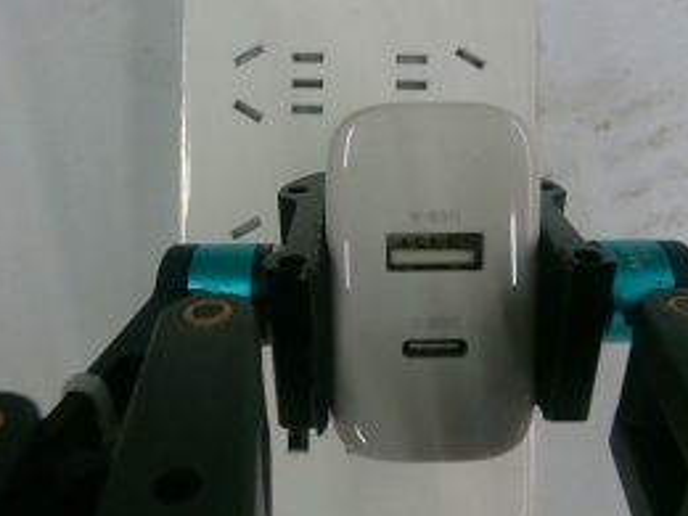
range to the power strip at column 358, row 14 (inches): 5
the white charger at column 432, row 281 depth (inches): 4
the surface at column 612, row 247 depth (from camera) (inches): 4
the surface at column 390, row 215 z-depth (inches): 4
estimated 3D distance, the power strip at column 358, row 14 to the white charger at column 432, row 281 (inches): 3
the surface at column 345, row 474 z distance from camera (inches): 5
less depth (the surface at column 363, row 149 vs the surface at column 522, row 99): surface at column 363, row 149
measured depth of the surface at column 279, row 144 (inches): 5
